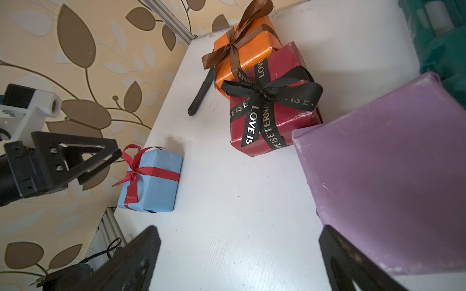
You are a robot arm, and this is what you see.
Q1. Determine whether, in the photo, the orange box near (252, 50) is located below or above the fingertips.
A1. above

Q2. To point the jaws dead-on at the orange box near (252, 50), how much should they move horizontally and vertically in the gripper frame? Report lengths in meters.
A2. right: 0.026 m, then up: 0.095 m

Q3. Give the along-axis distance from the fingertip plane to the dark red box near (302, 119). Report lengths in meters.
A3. ~0.141 m

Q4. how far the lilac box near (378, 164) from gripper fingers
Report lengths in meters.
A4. ~0.143 m

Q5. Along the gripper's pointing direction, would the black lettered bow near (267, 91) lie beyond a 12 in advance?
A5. nope

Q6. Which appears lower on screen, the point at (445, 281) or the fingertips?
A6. the point at (445, 281)

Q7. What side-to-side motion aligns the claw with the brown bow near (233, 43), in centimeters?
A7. left: 1.1 cm

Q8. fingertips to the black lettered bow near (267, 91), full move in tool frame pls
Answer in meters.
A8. right: 0.045 m, then up: 0.042 m, then forward: 0.192 m

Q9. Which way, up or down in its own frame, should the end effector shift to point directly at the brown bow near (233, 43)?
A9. up

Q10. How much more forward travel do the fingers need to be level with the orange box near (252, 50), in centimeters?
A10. ~28.2 cm

